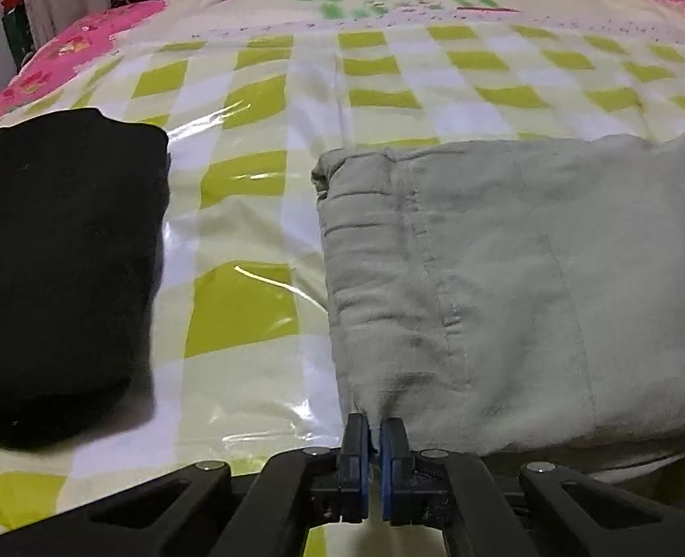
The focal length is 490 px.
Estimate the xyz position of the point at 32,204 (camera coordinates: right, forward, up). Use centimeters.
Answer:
(-18.0, 24.3, 4.6)

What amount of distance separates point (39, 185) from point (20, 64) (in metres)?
2.448

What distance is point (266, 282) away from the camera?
22.8 cm

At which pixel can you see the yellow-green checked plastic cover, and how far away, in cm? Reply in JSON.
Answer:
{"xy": [264, 224], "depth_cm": 25.6}

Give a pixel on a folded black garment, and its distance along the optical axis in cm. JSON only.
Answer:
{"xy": [13, 264], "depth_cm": 20.8}

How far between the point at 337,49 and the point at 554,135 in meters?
0.294

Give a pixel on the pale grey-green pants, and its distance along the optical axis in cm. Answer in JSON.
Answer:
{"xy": [541, 277], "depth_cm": 17.9}

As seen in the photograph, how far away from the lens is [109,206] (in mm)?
257

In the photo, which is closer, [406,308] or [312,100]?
[406,308]

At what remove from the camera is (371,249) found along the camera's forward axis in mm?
191

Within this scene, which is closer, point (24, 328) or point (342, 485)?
point (342, 485)

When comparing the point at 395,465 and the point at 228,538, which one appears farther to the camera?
the point at 395,465

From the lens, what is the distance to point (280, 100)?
35.7 cm

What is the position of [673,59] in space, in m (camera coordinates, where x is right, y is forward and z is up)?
(0.450, 0.521, 0.318)

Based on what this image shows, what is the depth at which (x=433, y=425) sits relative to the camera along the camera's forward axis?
14.4cm

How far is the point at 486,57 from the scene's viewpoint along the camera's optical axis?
1.527 feet

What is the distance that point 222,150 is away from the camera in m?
0.326

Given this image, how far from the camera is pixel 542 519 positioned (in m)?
0.074

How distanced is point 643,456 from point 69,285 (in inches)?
9.75

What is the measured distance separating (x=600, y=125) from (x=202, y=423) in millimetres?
340
